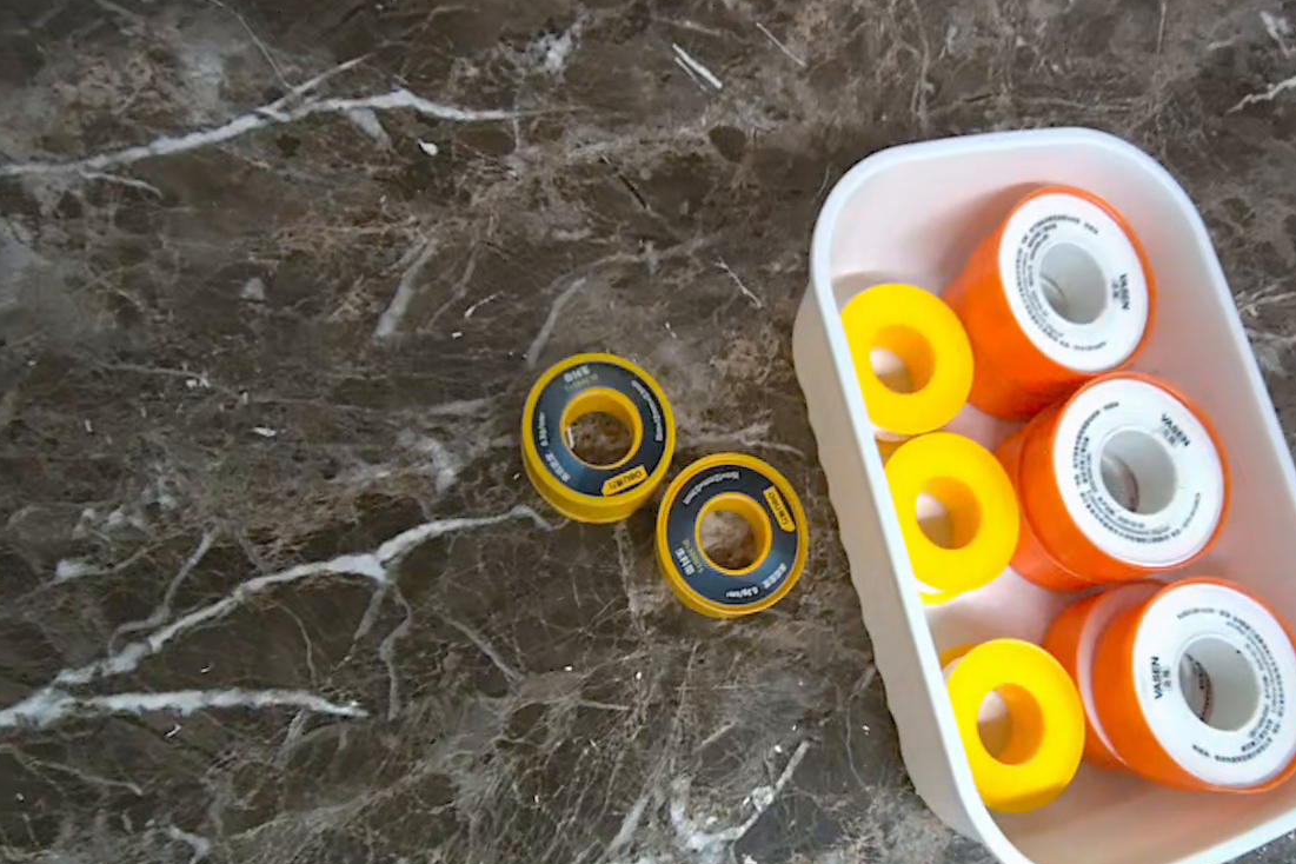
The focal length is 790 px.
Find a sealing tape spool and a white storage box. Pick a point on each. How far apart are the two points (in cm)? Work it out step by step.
Sealing tape spool: at (1049, 297), depth ≈ 31.6 cm
White storage box: at (916, 204), depth ≈ 30.5 cm
Offset in the image plane ≈ 6.3 cm
Depth offset = 31.6 - 30.5 = 1.1 cm
Total distance = √(offset in the image plane² + depth offset²) = √(6.3² + 1.1²) = 6.4 cm
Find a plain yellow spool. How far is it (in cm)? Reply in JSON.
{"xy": [1018, 768], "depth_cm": 28.5}
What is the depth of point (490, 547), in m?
0.284
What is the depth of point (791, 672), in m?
0.301
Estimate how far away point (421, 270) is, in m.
0.299
